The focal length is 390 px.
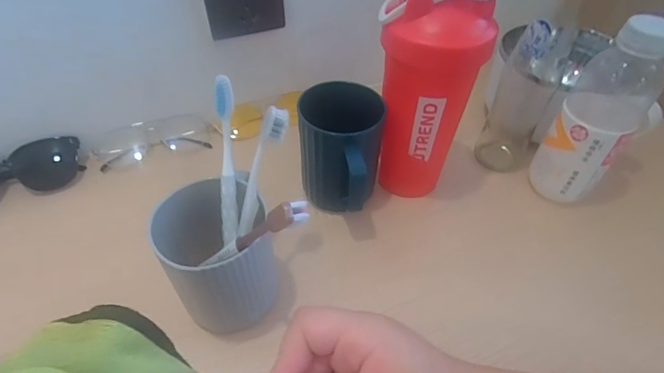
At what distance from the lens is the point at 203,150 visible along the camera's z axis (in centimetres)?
47.8

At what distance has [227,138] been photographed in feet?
0.954

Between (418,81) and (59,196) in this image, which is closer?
(418,81)

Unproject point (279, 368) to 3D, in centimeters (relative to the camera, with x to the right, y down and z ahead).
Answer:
(-2.8, 9.5, 20.6)

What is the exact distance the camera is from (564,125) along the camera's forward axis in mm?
376

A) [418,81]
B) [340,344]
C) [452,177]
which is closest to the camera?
[340,344]

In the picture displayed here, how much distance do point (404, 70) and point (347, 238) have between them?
0.170 m

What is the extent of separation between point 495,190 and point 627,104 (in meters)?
0.146

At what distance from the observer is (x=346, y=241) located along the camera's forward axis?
1.300 feet

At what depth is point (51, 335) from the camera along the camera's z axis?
17.4cm

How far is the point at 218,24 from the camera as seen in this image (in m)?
0.420

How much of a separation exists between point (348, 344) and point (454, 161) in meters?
0.323

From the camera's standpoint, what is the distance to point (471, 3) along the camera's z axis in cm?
30.1

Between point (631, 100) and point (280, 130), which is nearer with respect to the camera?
point (280, 130)

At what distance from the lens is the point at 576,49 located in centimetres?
46.5

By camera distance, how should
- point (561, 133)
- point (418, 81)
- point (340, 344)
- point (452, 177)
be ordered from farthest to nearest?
point (452, 177), point (561, 133), point (418, 81), point (340, 344)

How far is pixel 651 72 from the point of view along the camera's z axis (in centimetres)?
32.4

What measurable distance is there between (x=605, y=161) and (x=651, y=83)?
0.076 m

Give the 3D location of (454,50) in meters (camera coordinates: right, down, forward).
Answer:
(0.095, -0.106, 0.306)

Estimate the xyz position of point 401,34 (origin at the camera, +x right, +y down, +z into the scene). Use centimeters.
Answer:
(5.5, -11.9, 30.9)

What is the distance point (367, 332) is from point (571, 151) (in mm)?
297

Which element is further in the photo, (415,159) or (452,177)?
(452,177)

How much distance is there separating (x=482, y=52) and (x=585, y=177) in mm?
179
